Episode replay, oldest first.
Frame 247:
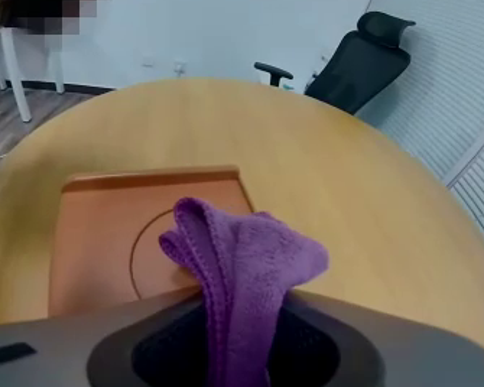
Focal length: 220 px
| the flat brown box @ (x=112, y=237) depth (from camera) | 13 cm |
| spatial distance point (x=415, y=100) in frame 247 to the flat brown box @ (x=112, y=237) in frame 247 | 120 cm |
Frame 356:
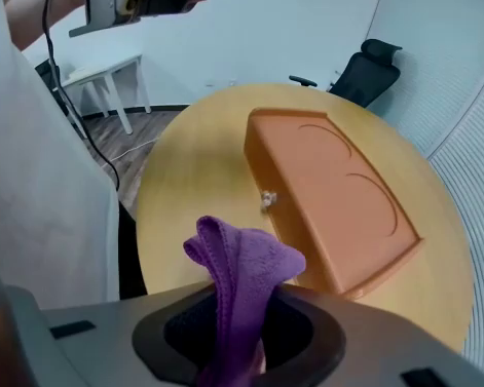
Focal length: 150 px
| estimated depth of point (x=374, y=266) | 11 cm |
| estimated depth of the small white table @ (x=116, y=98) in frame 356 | 122 cm |
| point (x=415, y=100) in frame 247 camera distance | 80 cm |
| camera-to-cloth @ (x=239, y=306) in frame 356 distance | 7 cm |
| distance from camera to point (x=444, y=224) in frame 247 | 39 cm |
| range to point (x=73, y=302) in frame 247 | 10 cm |
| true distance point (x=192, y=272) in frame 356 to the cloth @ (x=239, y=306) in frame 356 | 11 cm |
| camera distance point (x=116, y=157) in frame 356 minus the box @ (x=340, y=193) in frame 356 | 121 cm |
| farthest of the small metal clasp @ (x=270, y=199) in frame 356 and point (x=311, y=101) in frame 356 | point (x=311, y=101) in frame 356 |
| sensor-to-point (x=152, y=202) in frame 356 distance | 21 cm |
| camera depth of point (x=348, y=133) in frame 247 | 54 cm |
